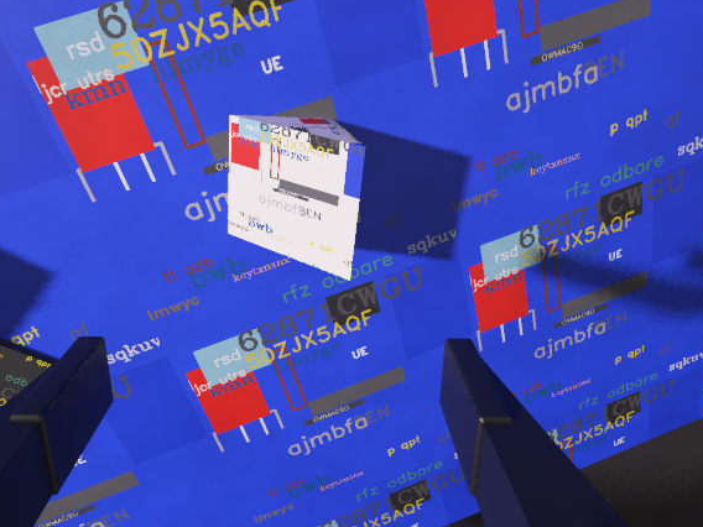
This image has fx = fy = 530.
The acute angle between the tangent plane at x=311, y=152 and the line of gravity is 42 degrees.
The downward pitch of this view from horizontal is 58 degrees.
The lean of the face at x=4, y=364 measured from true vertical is 90 degrees.
